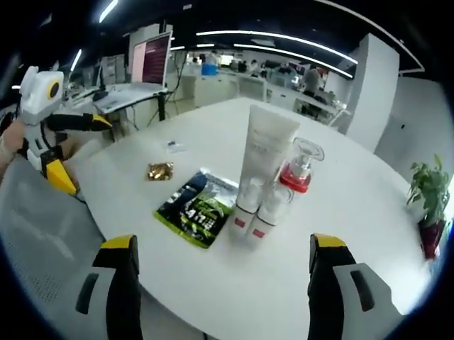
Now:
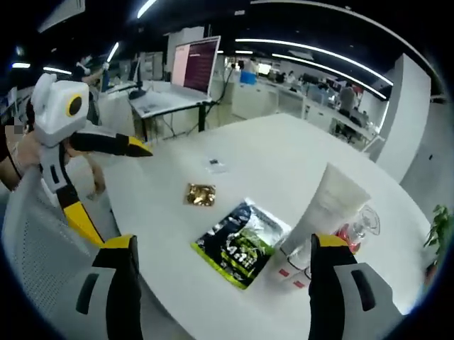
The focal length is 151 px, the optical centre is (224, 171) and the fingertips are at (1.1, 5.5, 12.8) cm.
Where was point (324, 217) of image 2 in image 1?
[259, 154]
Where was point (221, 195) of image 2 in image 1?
[179, 170]
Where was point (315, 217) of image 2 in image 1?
[253, 159]
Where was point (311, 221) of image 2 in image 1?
[250, 163]
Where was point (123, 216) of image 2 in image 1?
[94, 201]
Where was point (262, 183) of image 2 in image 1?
[217, 155]
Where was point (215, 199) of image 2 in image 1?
[173, 173]
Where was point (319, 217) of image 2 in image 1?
[255, 156]
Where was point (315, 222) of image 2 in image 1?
[255, 164]
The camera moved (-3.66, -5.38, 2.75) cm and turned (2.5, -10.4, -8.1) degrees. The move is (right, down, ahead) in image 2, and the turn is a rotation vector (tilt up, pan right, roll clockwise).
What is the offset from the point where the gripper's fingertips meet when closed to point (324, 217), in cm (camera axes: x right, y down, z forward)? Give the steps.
Match in image 1: (259, 154)
Lens distortion: too large to triangulate
Depth by eye ~ 13.5 cm
Right of the camera ~ 11.1 cm
Down from the camera ~ 5.1 cm
From the fingertips = (right, down, depth) - fingertips = (11.1, 5.1, 13.5) - (1.1, 5.5, 12.8) = (10.0, -0.4, 0.7) cm
Would closing now pinch that exact spot? no
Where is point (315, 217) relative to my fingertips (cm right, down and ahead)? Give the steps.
Match in image 1: (253, 159)
Lens distortion: too large to triangulate
Depth by eye ~ 14.4 cm
Right of the camera ~ 10.4 cm
Down from the camera ~ 5.3 cm
From the fingertips = (right, down, depth) - fingertips = (10.4, 5.3, 14.4) - (1.1, 5.5, 12.8) = (9.3, -0.2, 1.6) cm
Would closing now pinch that exact spot? no
